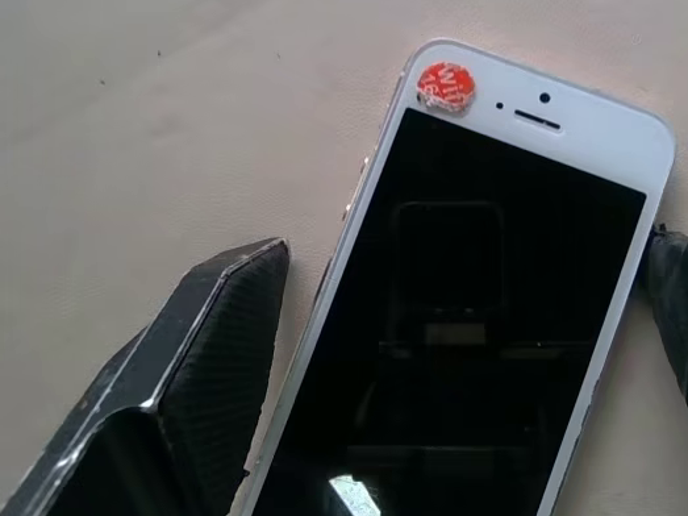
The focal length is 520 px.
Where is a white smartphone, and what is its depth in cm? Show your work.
Pixel: (428, 265)
Endpoints: (326, 273), (602, 370)
Size in pixels = √((602 - 326)² + (370 - 273)²) = 293 px
Physical size ≈ 5.2 cm
Depth = focal length · physical size / size in pixels = 520 · 5.2 / 293 = 9.2 cm
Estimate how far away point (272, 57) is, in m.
0.12
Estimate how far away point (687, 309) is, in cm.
8.4
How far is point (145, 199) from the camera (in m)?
0.12
